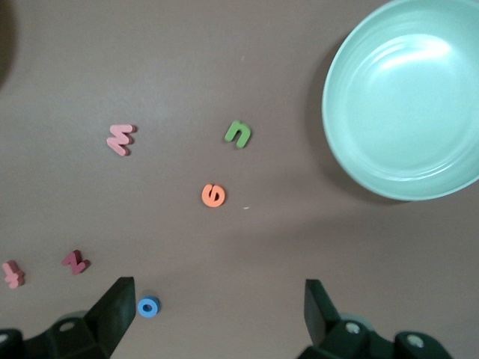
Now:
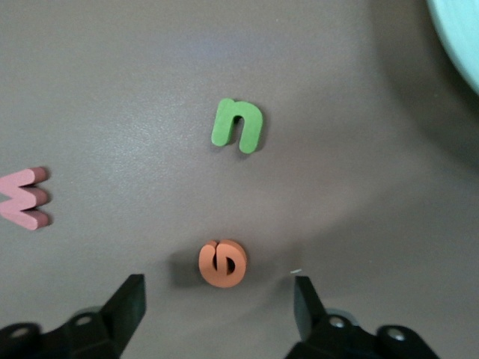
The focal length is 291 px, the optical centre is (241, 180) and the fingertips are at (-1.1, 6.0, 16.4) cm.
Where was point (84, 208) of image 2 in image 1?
[150, 151]
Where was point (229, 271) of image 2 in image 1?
[215, 199]
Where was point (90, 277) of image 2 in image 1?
[142, 187]
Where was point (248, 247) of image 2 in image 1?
[227, 190]
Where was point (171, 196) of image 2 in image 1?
[196, 157]
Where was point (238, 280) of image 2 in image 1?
[219, 204]
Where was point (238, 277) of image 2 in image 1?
[219, 203]
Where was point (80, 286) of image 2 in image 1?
[135, 190]
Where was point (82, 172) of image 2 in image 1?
[154, 133]
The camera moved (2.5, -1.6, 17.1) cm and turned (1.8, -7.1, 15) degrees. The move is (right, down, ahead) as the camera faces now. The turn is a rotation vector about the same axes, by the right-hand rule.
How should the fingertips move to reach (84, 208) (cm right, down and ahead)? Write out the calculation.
Match in image 1: (150, 151)
Lens distortion: small
With the camera's turn undone = (150, 151) rotated by (-1.8, 7.1, -15) degrees = (185, 180)
Parallax in x = 185 - 84 = 101 px
Pixels from centre = 185 - 241 = -56 px
Depth = (focal length · move right - pixels from centre · move ahead) / parallax = (291 · 2.5 - (-56) · 17.1) / 101 = (727.5 - (-957.6)) / 101 = 1685.1 / 101 = 16.7 cm
Right of the camera = (x - centre x) · depth / focal length = (84 - 241) · 16.7 / 291 = -9.0 cm
Down from the camera = (y - centre y) · depth / focal length = (208 - 180) · 16.7 / 291 = 1.6 cm
Offset = (right, down, depth) - fingertips = (-9.0, 1.6, 16.7) - (-1.1, 6.0, 16.4) = (-7.9, -4.4, 0.3) cm
Between the fingers? no
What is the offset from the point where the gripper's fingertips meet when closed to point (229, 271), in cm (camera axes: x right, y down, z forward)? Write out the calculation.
Match in image 1: (215, 199)
Lens distortion: small
With the camera's turn undone = (215, 199) rotated by (-1.8, 7.1, -15) degrees = (258, 209)
Parallax in y = 209 - 271 = -62 px
Pixels from centre = 209 - 180 = 29 px
Depth = (focal length · move down - pixels from centre · move ahead) / parallax = (291 · (-1.6) - 29 · 17.1) / (-62) = (-465.6 - 495.9) / (-62) = -961.5 / (-62) = 15.5 cm
Right of the camera = (x - centre x) · depth / focal length = (229 - 241) · 15.5 / 291 = -0.6 cm
Down from the camera = (y - centre y) · depth / focal length = (271 - 180) · 15.5 / 291 = 4.8 cm
Offset = (right, down, depth) - fingertips = (-0.6, 4.8, 15.5) - (-1.1, 6.0, 16.4) = (0.5, -1.2, -0.9) cm
Between the fingers? maybe
